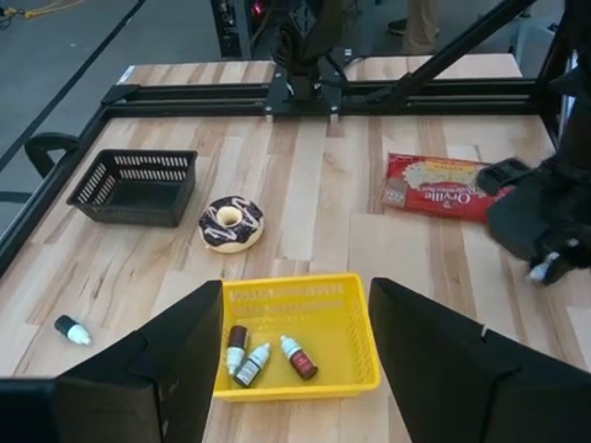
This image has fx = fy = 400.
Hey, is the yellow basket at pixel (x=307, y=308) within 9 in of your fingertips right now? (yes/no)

no

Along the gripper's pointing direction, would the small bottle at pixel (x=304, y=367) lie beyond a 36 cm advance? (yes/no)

no

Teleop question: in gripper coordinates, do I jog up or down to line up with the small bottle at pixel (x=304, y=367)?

To aim directly at the small bottle at pixel (x=304, y=367), the end effector must shift, in its own frame, down.

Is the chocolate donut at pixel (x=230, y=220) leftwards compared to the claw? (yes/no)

yes

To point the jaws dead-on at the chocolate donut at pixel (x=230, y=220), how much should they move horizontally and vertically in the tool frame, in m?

It's 0.05 m to the left and 0.11 m down in the gripper's frame.

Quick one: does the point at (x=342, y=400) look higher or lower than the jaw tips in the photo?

The point at (x=342, y=400) is lower in the photo.

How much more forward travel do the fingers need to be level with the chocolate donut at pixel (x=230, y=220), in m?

Still 0.39 m.

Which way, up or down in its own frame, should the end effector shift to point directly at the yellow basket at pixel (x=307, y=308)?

For pointing at the yellow basket at pixel (x=307, y=308), the required vertical shift in the gripper frame is down.

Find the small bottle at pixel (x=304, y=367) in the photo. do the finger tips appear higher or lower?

In the photo, the finger tips appear higher than the small bottle at pixel (x=304, y=367).

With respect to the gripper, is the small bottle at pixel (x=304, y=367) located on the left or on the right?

The answer is right.

